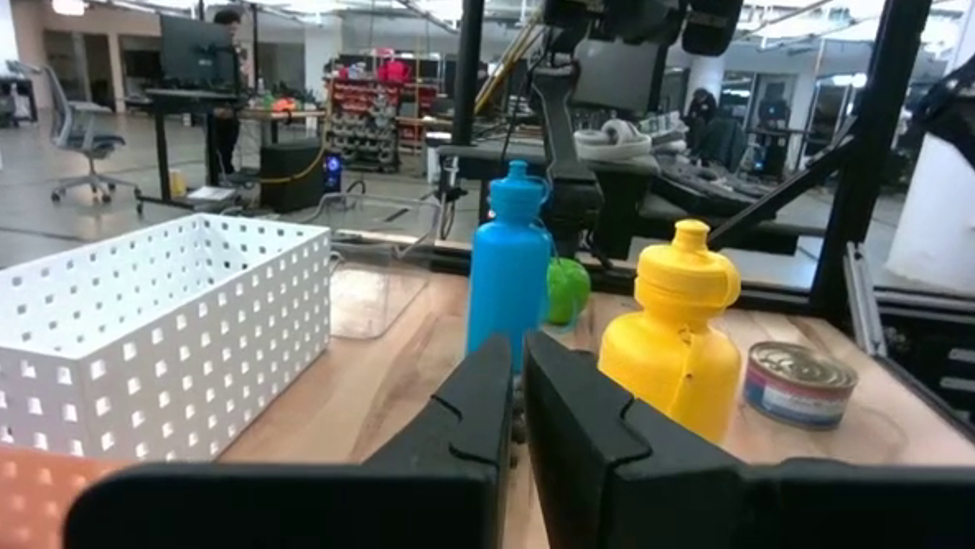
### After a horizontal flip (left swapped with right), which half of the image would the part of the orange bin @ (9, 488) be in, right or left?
Right.

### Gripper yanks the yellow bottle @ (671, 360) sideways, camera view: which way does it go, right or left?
Left.

